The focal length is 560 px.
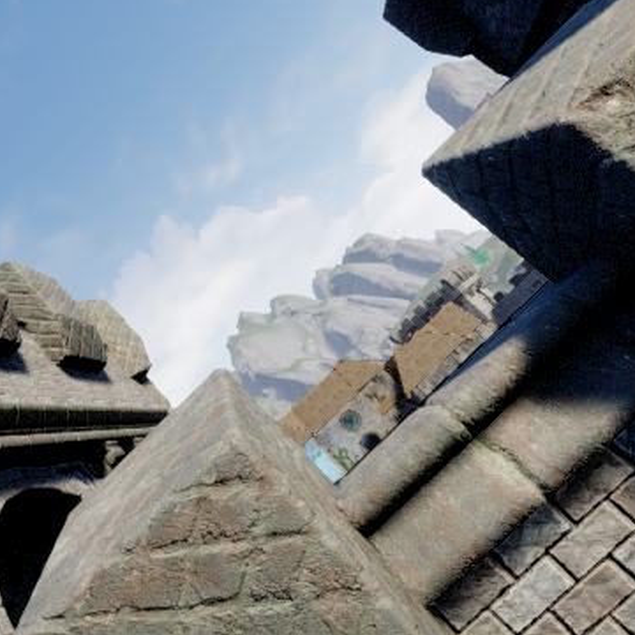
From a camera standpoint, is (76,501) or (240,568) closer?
(240,568)

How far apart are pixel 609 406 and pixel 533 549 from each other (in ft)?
2.15

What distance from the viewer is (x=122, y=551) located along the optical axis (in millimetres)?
2073

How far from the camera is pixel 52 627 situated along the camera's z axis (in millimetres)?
2030

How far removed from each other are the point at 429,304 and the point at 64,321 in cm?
7001

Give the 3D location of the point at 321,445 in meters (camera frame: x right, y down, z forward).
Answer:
(0.00, 11.92, 52.86)

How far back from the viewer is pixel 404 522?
257cm

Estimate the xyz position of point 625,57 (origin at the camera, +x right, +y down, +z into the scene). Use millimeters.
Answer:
(1077, -935, 2287)

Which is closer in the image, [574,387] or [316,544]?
[316,544]

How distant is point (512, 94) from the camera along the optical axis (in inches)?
125

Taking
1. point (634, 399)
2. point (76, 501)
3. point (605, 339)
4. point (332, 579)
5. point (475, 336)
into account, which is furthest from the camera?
point (475, 336)

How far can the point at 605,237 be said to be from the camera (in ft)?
8.57

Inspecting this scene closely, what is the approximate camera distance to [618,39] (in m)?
2.50

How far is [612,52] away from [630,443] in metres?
1.54

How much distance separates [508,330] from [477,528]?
3.65 ft

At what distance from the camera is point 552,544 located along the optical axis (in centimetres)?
248

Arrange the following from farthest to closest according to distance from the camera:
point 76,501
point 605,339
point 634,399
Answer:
point 76,501 > point 605,339 > point 634,399

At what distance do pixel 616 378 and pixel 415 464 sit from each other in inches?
34.3

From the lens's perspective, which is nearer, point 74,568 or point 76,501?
point 74,568

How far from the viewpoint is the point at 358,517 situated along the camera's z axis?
255 cm

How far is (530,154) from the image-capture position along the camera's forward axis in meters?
2.53

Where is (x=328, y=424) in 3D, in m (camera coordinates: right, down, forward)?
(0.64, 9.96, 52.98)

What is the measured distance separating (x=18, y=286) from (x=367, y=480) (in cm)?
699
